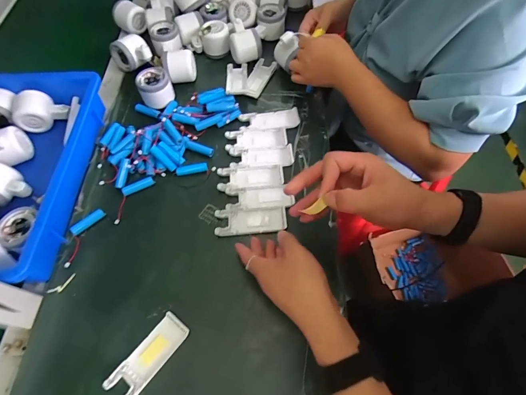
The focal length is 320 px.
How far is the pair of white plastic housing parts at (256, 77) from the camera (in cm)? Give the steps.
Edges: (226, 67), (277, 67)
Physical size ≈ 9.9 cm
Apparent size = 277 − 226 = 51 px
Distance = focal length × physical size / apparent size = 320 × 9.9 / 51 = 62.1 cm
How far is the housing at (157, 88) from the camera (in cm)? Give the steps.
Edges: (146, 68), (163, 108)
Physical size ≈ 8.1 cm
Apparent size = √((163 − 146)² + (108 − 68)²) = 43 px
Distance = focal length × physical size / apparent size = 320 × 8.1 / 43 = 60.3 cm
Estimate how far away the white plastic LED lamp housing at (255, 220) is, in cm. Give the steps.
Edges: (214, 229), (287, 226)
Physical size ≈ 10.7 cm
Apparent size = √((287 − 214)² + (229 − 226)²) = 73 px
Distance = focal length × physical size / apparent size = 320 × 10.7 / 73 = 46.9 cm
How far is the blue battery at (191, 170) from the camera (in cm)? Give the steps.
Edges: (175, 172), (207, 166)
Physical size ≈ 5.4 cm
Apparent size = √((207 − 175)² + (172 − 166)²) = 33 px
Distance = focal length × physical size / apparent size = 320 × 5.4 / 33 = 52.4 cm
